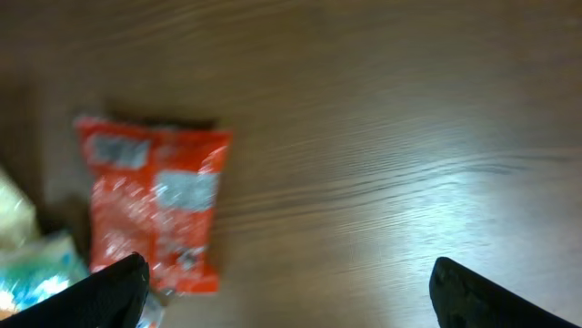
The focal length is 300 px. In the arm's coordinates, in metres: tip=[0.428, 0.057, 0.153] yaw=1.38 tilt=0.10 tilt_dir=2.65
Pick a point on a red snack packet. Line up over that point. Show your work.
Red snack packet: pixel (156, 165)
Spot straight below the gripper: (283, 143)
Error right in the image ~ -0.094 m
Error up in the image ~ -0.009 m
Image right, in the arm's axes = (cos(yaw), sin(yaw)) = (cos(1.38), sin(1.38)) = (0.190, 0.982)
Image up, in the arm's axes = (-sin(yaw), cos(yaw)) = (-0.982, 0.190)
Move = error right * image right + error up * image up = -0.094 * (0.190, 0.982) + (-0.009) * (-0.982, 0.190) = (-0.009, -0.094) m
New position = tip + move = (0.428, 0.057) + (-0.009, -0.094) = (0.419, -0.037) m
Length of the move = sqrt((-0.009)**2 + (-0.094)**2) = 0.094 m
Lined up to begin with (within 0.02 m)? 0.094 >= 0.02, so no
